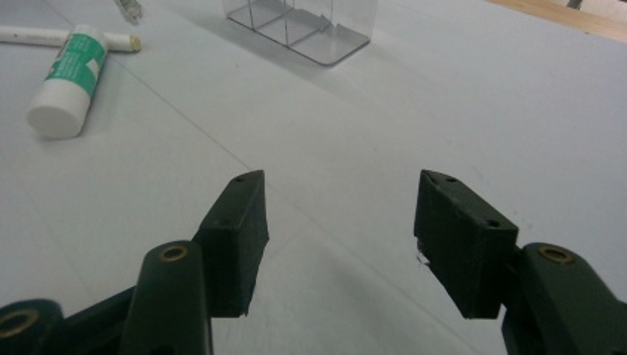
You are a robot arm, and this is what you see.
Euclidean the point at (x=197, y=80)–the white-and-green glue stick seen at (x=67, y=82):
8 cm
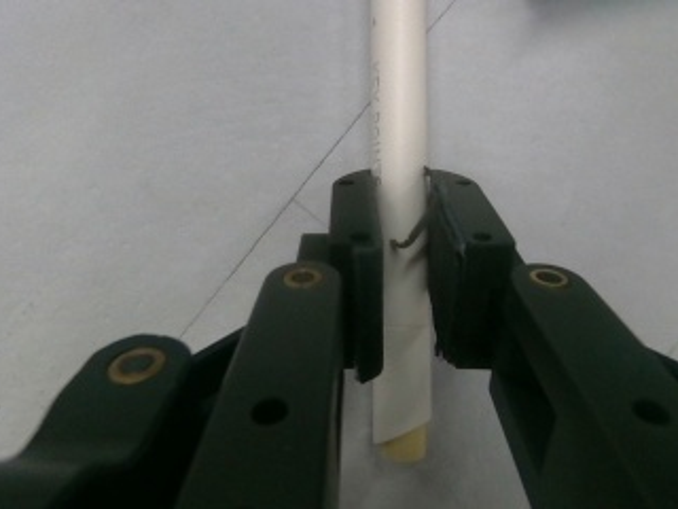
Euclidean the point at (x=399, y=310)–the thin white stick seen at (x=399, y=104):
4 cm
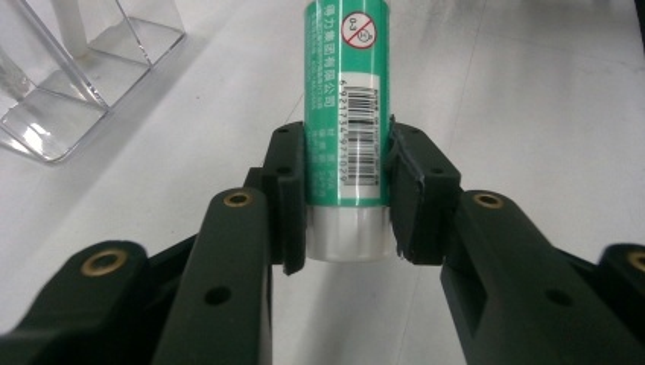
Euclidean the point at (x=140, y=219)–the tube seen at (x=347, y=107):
13 cm
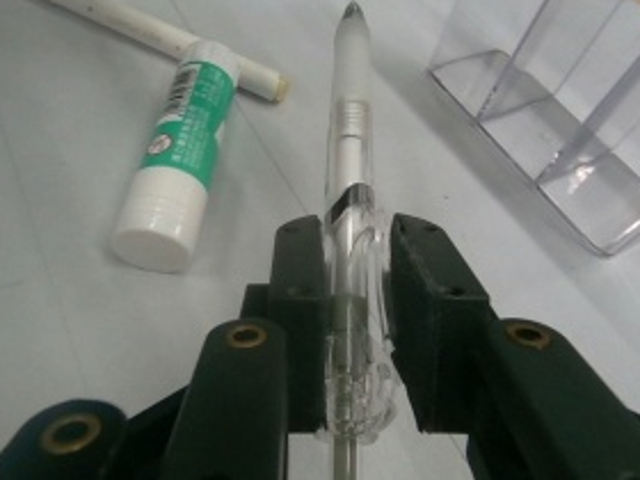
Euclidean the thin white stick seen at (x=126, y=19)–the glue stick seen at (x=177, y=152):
10 cm
